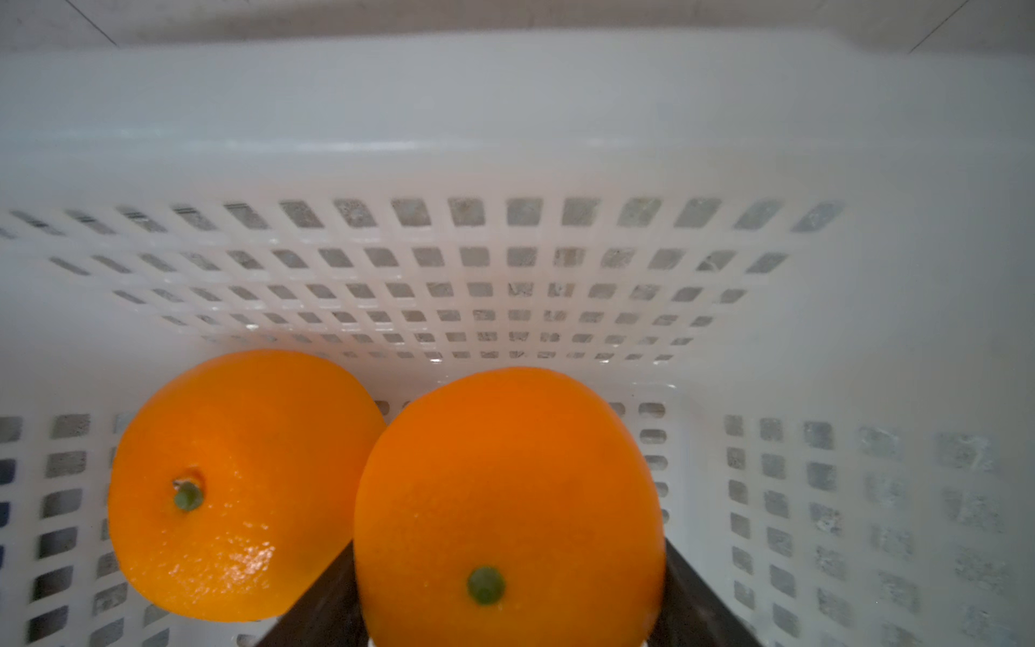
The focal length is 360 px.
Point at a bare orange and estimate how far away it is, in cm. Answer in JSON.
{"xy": [506, 476], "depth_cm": 6.7}
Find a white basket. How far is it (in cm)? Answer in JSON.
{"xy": [503, 140], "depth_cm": 5.2}
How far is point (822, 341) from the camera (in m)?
0.085
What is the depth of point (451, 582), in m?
0.064
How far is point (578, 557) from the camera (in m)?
0.064
